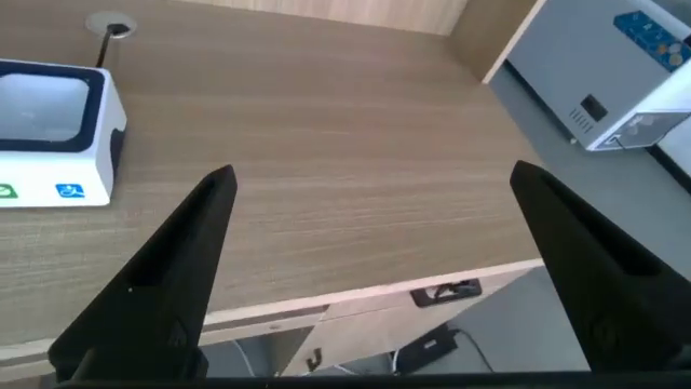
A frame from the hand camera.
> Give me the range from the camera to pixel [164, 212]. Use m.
0.317 m
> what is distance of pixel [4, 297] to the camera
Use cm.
24.2 cm
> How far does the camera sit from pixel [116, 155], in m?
0.322 m
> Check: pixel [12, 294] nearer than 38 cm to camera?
yes
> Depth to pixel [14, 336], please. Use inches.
9.1 in
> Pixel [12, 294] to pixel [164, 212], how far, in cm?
11.6 cm
